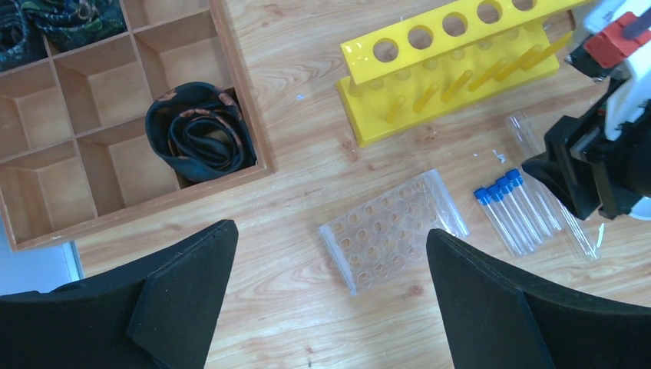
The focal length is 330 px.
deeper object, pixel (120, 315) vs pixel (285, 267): pixel (285, 267)
